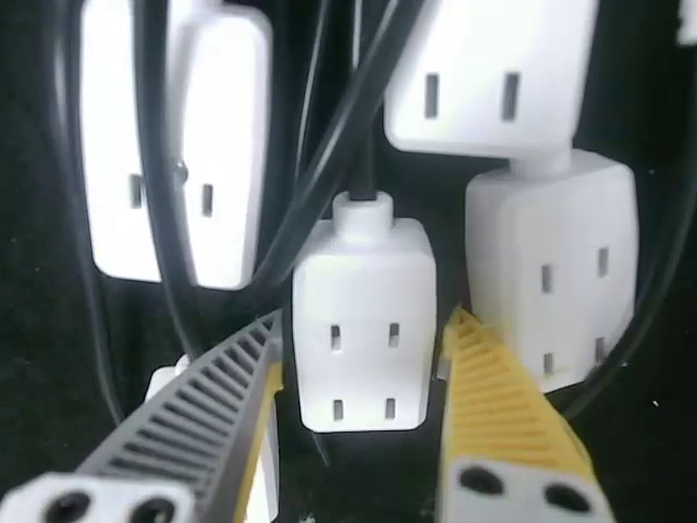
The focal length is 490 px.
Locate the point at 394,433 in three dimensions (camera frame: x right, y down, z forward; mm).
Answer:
(17, 52, 144)

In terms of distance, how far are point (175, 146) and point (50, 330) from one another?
0.221 ft

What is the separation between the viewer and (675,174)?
10.8cm

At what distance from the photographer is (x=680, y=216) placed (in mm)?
110

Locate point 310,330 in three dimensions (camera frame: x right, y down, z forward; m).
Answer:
(-0.006, 0.017, 0.108)

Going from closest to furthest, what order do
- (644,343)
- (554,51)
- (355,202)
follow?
(554,51), (355,202), (644,343)

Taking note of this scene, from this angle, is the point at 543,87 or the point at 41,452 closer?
the point at 543,87

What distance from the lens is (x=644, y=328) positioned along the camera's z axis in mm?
120

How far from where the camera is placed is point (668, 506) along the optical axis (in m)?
0.157

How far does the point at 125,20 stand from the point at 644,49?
96 mm

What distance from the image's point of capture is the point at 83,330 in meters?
0.128

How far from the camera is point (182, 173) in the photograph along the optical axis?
96 millimetres

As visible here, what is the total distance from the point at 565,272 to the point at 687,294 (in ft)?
0.137

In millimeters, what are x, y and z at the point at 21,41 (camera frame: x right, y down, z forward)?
(-63, -42, 98)

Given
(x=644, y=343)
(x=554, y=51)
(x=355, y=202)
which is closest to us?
(x=554, y=51)

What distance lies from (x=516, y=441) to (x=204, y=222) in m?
0.070

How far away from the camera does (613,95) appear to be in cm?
10.1

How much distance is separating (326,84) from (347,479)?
0.116 m

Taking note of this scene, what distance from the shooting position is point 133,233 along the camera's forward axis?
9.9cm

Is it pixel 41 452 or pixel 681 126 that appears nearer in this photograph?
pixel 681 126

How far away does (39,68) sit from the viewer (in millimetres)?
101

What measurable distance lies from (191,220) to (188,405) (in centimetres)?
3.6

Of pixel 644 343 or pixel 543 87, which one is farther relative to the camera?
pixel 644 343
